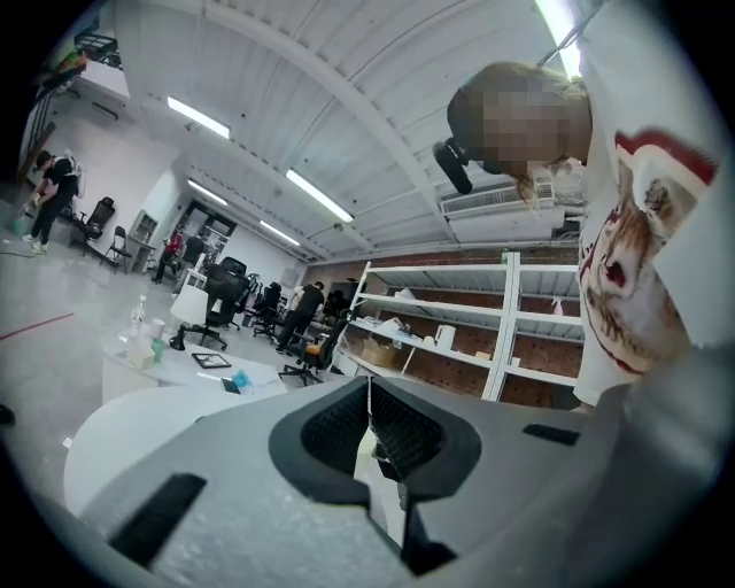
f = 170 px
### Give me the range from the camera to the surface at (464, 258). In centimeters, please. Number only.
242.0

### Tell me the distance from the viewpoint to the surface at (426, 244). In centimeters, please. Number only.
302.6

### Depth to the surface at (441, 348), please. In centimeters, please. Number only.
158.2

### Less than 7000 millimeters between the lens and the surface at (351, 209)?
Yes

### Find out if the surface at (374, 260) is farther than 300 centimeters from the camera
Yes

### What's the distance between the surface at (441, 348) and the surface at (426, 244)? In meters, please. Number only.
2.072

